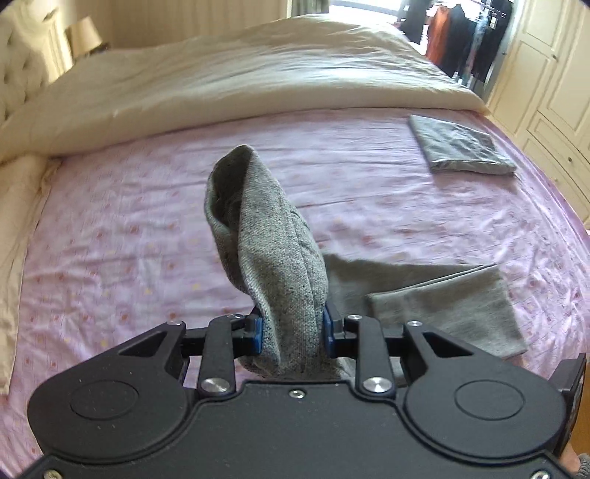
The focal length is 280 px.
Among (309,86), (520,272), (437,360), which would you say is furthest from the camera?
(309,86)

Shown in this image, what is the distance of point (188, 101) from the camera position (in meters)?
0.63

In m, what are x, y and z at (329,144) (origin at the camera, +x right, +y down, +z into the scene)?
(0.075, -0.230, 0.625)

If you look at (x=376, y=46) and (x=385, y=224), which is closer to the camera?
(x=385, y=224)

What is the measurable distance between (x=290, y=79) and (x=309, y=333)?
2.596 ft

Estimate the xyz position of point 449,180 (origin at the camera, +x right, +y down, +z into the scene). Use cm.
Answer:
(36.1, -14.5, 57.5)

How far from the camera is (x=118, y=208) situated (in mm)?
484

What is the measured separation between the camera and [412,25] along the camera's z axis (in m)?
1.61

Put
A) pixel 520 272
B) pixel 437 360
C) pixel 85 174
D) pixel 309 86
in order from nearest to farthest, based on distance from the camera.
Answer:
1. pixel 437 360
2. pixel 520 272
3. pixel 85 174
4. pixel 309 86

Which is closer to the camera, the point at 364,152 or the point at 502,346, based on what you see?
the point at 502,346

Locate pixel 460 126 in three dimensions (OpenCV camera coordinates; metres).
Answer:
(0.503, -0.355, 0.692)

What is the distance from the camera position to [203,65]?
2.683 ft

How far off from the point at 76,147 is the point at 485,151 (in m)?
1.18

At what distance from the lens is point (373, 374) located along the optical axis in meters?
0.07

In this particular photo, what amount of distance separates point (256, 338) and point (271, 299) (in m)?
0.03

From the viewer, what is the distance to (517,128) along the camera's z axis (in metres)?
1.48

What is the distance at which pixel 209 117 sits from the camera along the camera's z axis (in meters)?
0.66

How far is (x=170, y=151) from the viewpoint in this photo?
59.9 cm

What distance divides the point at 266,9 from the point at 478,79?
6.445 feet

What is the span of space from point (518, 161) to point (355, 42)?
32.38 inches

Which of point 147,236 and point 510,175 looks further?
point 510,175

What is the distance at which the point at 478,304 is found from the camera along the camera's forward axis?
38.0cm

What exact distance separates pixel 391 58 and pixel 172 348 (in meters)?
1.25
